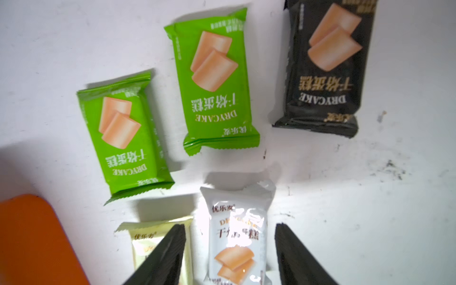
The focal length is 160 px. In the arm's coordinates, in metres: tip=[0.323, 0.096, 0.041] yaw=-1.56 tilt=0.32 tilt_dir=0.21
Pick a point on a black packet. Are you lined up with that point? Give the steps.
Black packet: pixel (326, 64)
Where the gripper would land: (230, 213)
Error right in the picture ≈ 0.056 m
Error up in the picture ≈ 0.091 m
Picture right, in the arm's axes = (cos(yaw), sin(yaw)) = (cos(-1.56), sin(-1.56)) = (0.011, -1.000)
Picture up, in the arm's axes = (-sin(yaw), cos(yaw)) = (1.000, 0.011)
Move = error right * picture right + error up * picture up = 0.056 * (0.011, -1.000) + 0.091 * (1.000, 0.011) = (0.092, -0.055) m
Target = tip + move = (0.323, 0.096) + (0.092, -0.055) = (0.415, 0.041) m
Distance to move = sqrt(0.092^2 + (-0.055)^2) = 0.107 m
Lined up (within 0.02 m)? 0.107 >= 0.02, so no
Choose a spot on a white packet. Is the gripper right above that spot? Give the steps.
White packet: pixel (238, 209)
Where the gripper would land: (230, 213)
Error right in the picture ≈ 0.006 m
Error up in the picture ≈ 0.003 m
Picture right, in the arm's axes = (cos(yaw), sin(yaw)) = (cos(-1.56), sin(-1.56)) = (0.011, -1.000)
Picture up, in the arm's axes = (-sin(yaw), cos(yaw)) = (1.000, 0.011)
Move = error right * picture right + error up * picture up = 0.006 * (0.011, -1.000) + 0.003 * (1.000, 0.011) = (0.003, -0.006) m
Target = tip + move = (0.323, 0.096) + (0.003, -0.006) = (0.326, 0.090) m
Distance to move = sqrt(0.003^2 + (-0.006)^2) = 0.007 m
Lined up (within 0.02 m)? 0.007 < 0.02, so yes
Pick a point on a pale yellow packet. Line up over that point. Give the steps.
Pale yellow packet: pixel (148, 233)
Where the gripper would land: (230, 213)
Error right in the picture ≈ -0.061 m
Error up in the picture ≈ -0.018 m
Picture right, in the arm's axes = (cos(yaw), sin(yaw)) = (cos(-1.56), sin(-1.56)) = (0.011, -1.000)
Picture up, in the arm's axes = (-sin(yaw), cos(yaw)) = (1.000, 0.011)
Move = error right * picture right + error up * picture up = -0.061 * (0.011, -1.000) + (-0.018) * (1.000, 0.011) = (-0.019, 0.061) m
Target = tip + move = (0.323, 0.096) + (-0.019, 0.061) = (0.304, 0.157) m
Distance to move = sqrt((-0.019)^2 + 0.061^2) = 0.064 m
Already lined up (within 0.02 m)? 0.064 >= 0.02, so no
